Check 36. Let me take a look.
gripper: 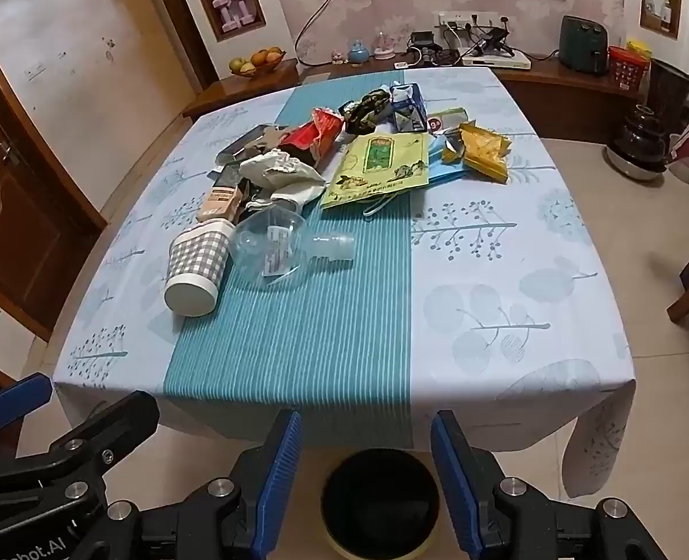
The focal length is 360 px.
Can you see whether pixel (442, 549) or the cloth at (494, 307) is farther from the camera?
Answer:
pixel (442, 549)
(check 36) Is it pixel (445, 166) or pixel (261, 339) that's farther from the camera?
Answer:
pixel (445, 166)
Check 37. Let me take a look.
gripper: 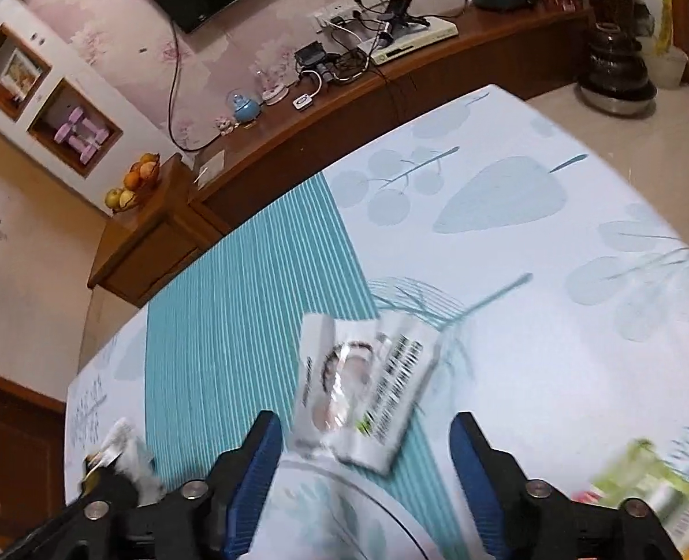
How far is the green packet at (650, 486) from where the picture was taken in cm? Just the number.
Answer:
9.2
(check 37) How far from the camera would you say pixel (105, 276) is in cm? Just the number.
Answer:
123.8
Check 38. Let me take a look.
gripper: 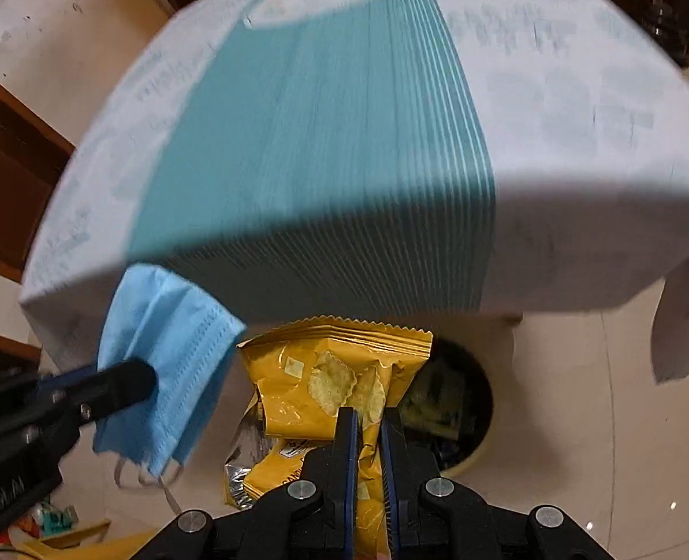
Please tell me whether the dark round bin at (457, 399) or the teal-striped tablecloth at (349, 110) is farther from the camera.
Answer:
dark round bin
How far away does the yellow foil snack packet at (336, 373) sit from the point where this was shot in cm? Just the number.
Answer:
11.4
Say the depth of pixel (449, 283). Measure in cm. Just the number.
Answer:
25.0
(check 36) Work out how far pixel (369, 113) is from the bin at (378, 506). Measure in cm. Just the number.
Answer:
82.6
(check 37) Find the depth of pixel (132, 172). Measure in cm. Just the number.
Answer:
123.6
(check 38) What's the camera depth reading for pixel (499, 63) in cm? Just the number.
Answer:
20.3
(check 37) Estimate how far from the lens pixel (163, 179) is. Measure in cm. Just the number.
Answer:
130.7
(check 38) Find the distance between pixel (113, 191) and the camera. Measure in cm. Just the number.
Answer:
28.1
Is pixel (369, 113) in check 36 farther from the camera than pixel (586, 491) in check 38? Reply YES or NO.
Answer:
NO
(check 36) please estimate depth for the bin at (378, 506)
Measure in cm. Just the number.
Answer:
73.4
